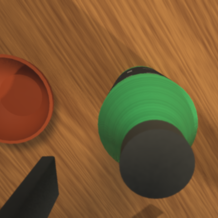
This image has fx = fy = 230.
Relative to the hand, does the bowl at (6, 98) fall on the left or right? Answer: left
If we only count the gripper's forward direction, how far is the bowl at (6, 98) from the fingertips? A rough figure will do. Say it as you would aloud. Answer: fourteen centimetres
